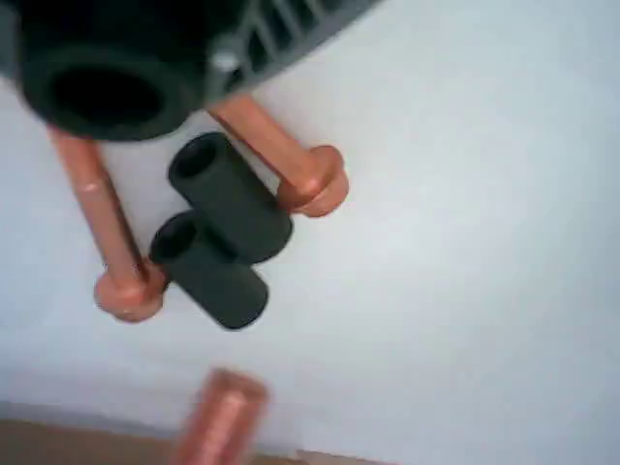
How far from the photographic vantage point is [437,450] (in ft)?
0.617

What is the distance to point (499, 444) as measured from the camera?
18.4 cm

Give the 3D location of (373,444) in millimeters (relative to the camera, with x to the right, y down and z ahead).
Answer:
(30, 96, 194)

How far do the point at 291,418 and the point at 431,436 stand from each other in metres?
0.062

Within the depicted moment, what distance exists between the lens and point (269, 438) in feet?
0.665

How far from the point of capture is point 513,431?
18.4 centimetres

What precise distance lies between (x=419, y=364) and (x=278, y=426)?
70 mm

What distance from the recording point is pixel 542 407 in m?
0.186

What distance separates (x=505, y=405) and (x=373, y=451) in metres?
0.060

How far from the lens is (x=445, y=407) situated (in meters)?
0.193

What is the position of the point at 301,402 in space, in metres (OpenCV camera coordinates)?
(-0.001, 0.081, 0.203)

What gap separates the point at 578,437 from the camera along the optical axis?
0.179 metres

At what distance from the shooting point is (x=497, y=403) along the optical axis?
190mm
